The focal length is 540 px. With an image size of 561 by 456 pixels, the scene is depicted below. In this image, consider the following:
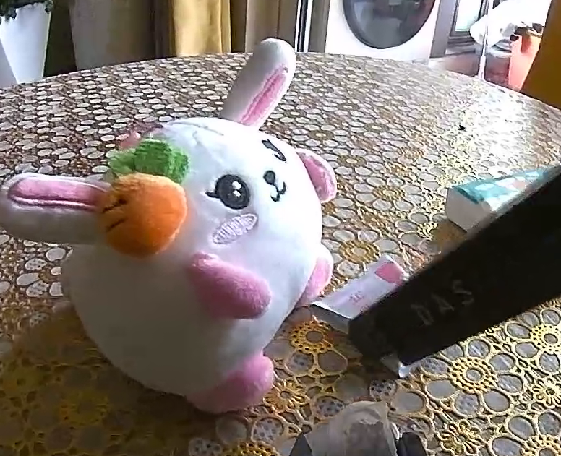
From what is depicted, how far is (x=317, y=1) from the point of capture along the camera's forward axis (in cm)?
165.3

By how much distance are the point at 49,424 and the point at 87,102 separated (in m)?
0.35

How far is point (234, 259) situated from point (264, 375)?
0.04 meters

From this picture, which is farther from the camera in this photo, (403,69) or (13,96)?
(403,69)

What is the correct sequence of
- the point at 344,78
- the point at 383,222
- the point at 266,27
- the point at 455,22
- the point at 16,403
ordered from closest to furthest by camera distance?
the point at 16,403
the point at 383,222
the point at 344,78
the point at 266,27
the point at 455,22

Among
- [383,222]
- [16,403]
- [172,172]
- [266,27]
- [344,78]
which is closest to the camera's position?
[172,172]

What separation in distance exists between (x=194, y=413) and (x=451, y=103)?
0.40 meters

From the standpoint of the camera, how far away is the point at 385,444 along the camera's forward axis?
0.406 feet

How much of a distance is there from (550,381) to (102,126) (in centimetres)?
36.5

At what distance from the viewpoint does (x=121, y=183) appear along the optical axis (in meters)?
0.15

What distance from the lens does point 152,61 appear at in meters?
0.56

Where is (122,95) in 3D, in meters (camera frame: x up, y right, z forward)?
(0.124, -0.146, 0.475)

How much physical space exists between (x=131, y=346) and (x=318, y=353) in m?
0.08

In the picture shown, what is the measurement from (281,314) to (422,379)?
0.223 feet

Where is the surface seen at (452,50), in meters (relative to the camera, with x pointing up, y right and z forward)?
(0.846, 0.762, 2.335)

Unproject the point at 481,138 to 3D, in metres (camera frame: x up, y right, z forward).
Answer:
(0.078, 0.162, 0.420)

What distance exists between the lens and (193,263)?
15.4 cm

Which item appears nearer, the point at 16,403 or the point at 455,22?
the point at 16,403

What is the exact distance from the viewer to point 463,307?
0.11m

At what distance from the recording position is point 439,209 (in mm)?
316

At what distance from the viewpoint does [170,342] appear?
160mm

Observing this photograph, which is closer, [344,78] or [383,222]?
[383,222]

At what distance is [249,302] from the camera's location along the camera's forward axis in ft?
0.52
